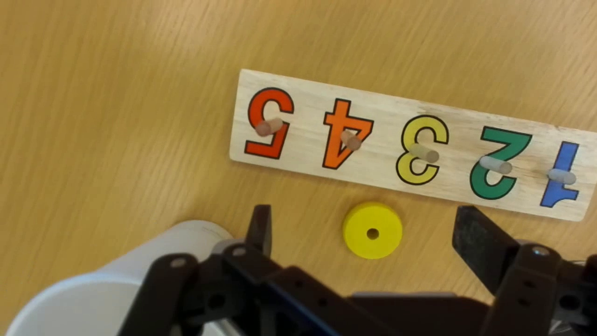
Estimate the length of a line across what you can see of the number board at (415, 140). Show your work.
True span ≈ 5.3 cm
Opposite edges: (406, 192), (422, 102)
Apparent span = √((422 − 406)² + (192 − 102)²) = 91 px
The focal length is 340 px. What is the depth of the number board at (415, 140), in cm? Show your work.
Distance from the camera = focal length × true span ÷ apparent span = 340 × 5.3 ÷ 91 = 19.8 cm
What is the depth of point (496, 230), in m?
0.130
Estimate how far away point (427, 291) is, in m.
0.231
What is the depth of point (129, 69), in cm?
20.8
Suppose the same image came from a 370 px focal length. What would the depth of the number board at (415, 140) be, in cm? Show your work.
Distance from the camera = focal length × true span ÷ apparent span = 370 × 5.3 ÷ 91 = 21.5 cm
